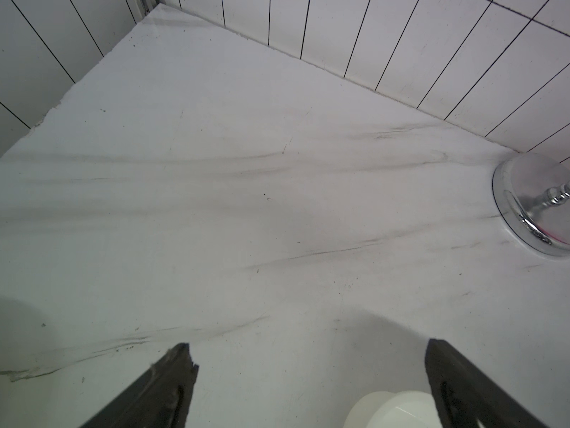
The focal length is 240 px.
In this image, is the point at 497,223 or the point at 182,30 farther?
the point at 182,30

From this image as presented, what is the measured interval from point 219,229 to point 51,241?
0.147 m

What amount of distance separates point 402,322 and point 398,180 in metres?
0.165

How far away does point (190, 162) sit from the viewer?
0.283 m

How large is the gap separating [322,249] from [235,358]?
128mm

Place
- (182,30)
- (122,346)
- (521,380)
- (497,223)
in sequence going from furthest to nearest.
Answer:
1. (182,30)
2. (497,223)
3. (521,380)
4. (122,346)

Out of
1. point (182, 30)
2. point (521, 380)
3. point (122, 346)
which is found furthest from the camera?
point (182, 30)

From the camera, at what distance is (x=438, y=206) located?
0.998 feet

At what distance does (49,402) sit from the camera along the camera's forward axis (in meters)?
0.194

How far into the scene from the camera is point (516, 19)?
0.263 m

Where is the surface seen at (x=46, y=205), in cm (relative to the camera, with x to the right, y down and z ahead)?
(-22.8, -0.8, 24.7)

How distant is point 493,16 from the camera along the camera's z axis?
27.0 cm

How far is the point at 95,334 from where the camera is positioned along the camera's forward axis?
0.212 metres

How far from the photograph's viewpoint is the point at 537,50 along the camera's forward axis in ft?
0.907

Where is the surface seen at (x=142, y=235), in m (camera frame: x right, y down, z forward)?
(-0.139, 0.020, 0.247)

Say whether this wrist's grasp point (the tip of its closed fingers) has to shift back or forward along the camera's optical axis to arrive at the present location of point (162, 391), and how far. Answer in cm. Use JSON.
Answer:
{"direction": "back", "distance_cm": 1.8}

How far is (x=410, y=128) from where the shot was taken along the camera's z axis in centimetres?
34.8

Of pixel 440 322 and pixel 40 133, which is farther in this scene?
pixel 40 133

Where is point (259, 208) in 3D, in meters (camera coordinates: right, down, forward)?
(-0.027, -0.005, 0.272)

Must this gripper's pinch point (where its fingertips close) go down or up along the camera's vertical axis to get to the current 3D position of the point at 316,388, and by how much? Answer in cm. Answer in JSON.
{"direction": "down", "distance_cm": 9.7}

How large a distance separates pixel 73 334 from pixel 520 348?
0.445 m

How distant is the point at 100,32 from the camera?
0.357 metres

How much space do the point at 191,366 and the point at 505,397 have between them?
10.2 cm

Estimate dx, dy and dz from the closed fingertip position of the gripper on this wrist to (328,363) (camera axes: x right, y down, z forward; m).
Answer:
(0.035, 0.081, 0.129)

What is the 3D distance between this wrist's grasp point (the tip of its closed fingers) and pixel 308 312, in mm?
150

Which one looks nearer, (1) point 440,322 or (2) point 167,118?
(1) point 440,322

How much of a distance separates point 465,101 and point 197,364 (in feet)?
1.562
